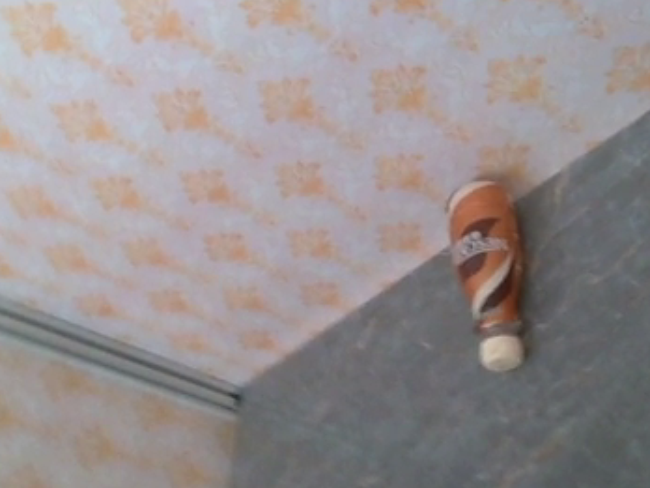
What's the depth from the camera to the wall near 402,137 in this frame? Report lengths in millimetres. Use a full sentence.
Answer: In this image, the depth of the wall near 402,137 is roughly 644 millimetres.
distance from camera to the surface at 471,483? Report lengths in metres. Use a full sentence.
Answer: Seen from the camera, the surface at 471,483 lies at a depth of 0.562 metres.
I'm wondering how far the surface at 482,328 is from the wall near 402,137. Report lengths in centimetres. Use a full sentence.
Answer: A straight line from the wall near 402,137 to the surface at 482,328 would be 18.2 centimetres long.
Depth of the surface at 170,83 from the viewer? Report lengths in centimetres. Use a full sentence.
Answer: Along the camera's viewing axis, the surface at 170,83 is 62.7 centimetres out.
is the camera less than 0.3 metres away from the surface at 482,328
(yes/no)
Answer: no
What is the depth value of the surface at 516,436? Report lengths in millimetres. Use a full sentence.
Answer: From the lens, the surface at 516,436 is about 545 millimetres away.
